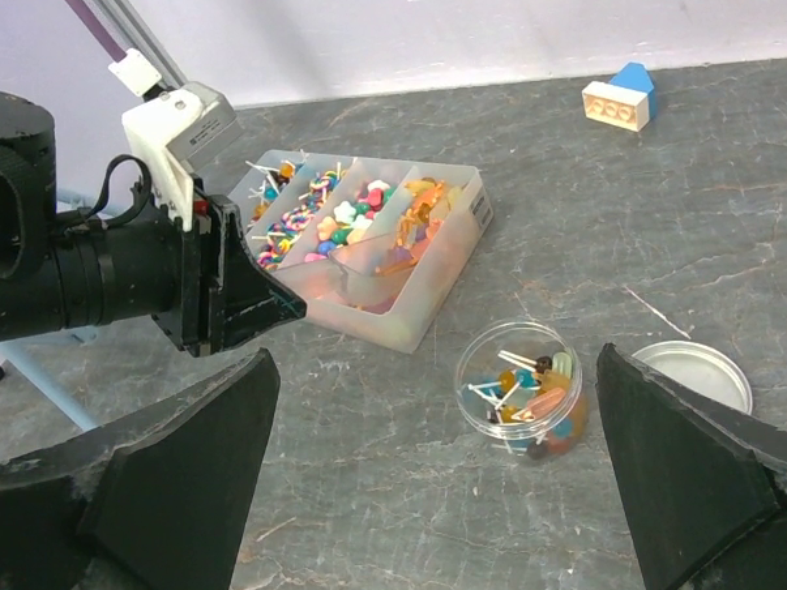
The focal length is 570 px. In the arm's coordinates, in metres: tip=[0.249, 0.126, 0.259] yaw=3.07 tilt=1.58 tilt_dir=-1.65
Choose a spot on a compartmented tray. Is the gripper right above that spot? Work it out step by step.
Compartmented tray: pixel (376, 289)
Where the gripper would land: (579, 583)
Gap right in the image ~ -0.136 m
Gap up in the image ~ 0.242 m
Image right, in the arm's axes = (cos(yaw), sin(yaw)) = (cos(3.07), sin(3.07)) = (-0.997, 0.072)
Image up, in the arm's axes = (-sin(yaw), cos(yaw)) = (-0.072, -0.997)
Move = gap right * image right + gap up * image up = -0.136 * (-0.997, 0.072) + 0.242 * (-0.072, -0.997) = (0.118, -0.251) m
Target = tip + move = (0.249, 0.126) + (0.118, -0.251) = (0.367, -0.125) m
Distance to move = sqrt(0.118**2 + (-0.251)**2) = 0.277 m
Lined up (within 0.02 m)? 0.277 >= 0.02, so no
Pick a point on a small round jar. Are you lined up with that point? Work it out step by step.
Small round jar: pixel (534, 417)
Where the gripper would land: (579, 583)
Gap right in the image ~ -0.011 m
Gap up in the image ~ 0.096 m
Image right, in the arm's axes = (cos(yaw), sin(yaw)) = (cos(3.07), sin(3.07)) = (-0.997, 0.072)
Image up, in the arm's axes = (-sin(yaw), cos(yaw)) = (-0.072, -0.997)
Move = gap right * image right + gap up * image up = -0.011 * (-0.997, 0.072) + 0.096 * (-0.072, -0.997) = (0.004, -0.097) m
Target = tip + move = (0.249, 0.126) + (0.004, -0.097) = (0.253, 0.029) m
Distance to move = sqrt(0.004**2 + (-0.097)**2) = 0.097 m
Lined up (within 0.02 m)? 0.097 >= 0.02, so no
